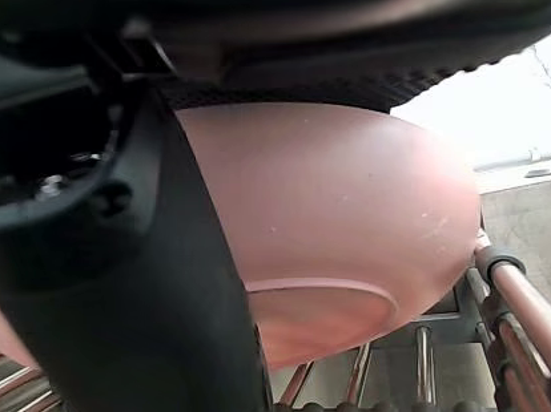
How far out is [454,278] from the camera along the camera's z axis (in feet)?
0.329

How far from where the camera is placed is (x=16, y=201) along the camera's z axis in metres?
0.050

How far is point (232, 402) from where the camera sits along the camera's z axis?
69 mm

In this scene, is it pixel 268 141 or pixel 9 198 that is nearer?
pixel 9 198

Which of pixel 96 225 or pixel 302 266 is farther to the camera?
pixel 302 266

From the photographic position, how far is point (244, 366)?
2.73 inches

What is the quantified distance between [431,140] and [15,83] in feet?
0.259

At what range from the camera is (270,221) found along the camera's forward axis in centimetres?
8.2

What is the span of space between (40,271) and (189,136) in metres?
0.037

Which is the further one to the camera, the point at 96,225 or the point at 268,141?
the point at 268,141

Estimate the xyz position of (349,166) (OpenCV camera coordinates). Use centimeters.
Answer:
(1.5, -0.8, 8.3)

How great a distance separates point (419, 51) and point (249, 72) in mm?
25

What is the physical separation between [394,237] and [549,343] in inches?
1.38

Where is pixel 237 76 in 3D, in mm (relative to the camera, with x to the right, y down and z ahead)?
(-6, -20, 63)

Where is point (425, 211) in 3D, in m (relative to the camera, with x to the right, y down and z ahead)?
(0.033, 0.001, 0.091)

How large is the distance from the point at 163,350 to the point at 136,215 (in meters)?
0.021

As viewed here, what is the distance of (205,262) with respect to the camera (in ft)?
0.198

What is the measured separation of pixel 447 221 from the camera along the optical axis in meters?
0.094

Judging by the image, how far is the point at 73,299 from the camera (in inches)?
1.95

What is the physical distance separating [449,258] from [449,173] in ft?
0.068

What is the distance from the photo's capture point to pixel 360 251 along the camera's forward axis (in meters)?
0.089
